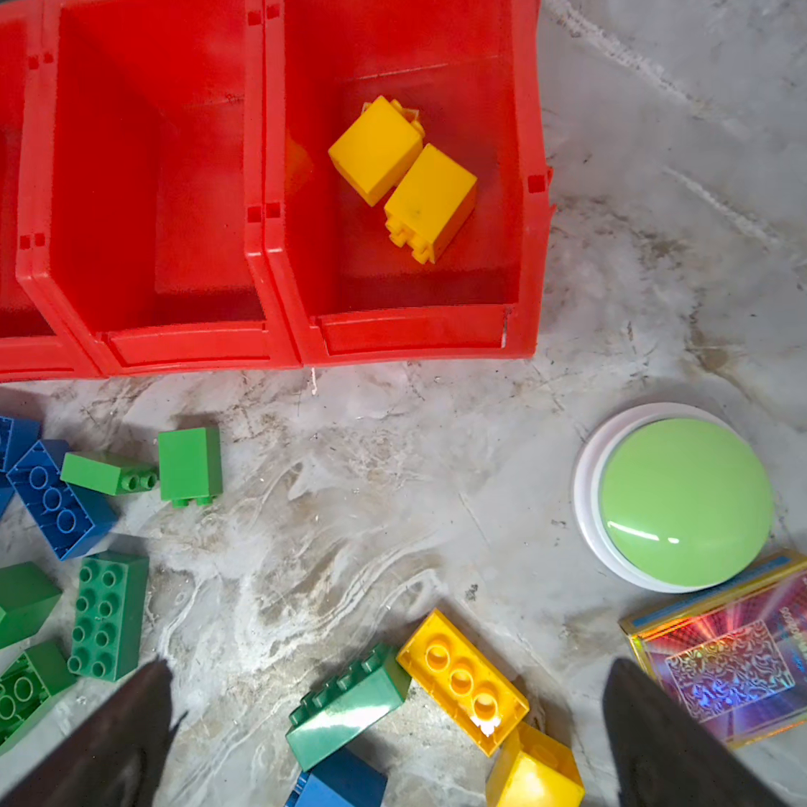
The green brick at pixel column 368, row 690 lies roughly seventeen centimetres from the fingertips.
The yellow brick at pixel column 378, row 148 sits twenty-three centimetres from the gripper's fingertips.
